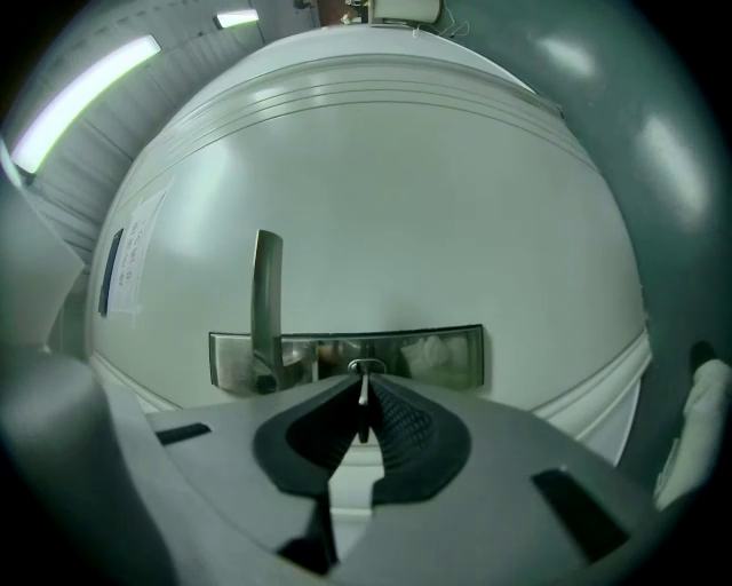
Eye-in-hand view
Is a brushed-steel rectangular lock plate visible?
Yes.
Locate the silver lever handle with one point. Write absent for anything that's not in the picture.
[267, 301]
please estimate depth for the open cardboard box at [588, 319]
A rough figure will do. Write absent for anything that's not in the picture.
absent
